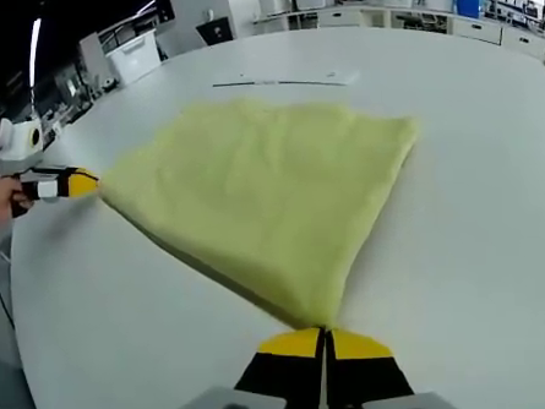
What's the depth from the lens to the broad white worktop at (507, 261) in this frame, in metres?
0.106 m
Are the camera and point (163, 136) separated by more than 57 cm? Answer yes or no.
no
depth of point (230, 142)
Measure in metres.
0.270 m
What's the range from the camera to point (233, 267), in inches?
6.2 in
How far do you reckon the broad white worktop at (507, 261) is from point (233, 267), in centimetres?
17.5 cm
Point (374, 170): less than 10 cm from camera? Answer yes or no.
no
